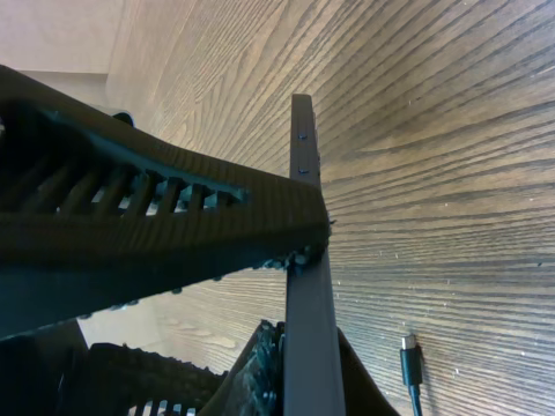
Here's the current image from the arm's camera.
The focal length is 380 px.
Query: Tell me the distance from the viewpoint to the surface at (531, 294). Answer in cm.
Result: Relative to the camera, the surface at (531, 294) sits at a depth of 15.7cm.
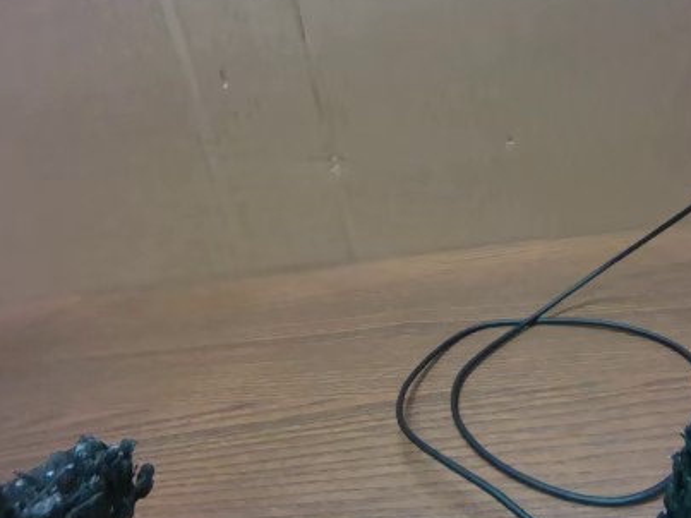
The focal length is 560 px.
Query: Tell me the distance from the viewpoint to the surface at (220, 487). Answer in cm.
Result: Relative to the camera, the surface at (220, 487) sits at a depth of 37.6cm.
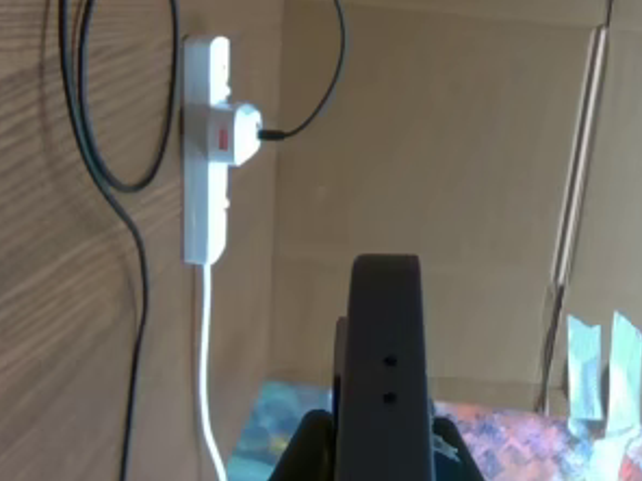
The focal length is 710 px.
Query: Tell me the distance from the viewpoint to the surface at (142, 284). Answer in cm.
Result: Relative to the camera, the surface at (142, 284) sits at a depth of 57.1cm.
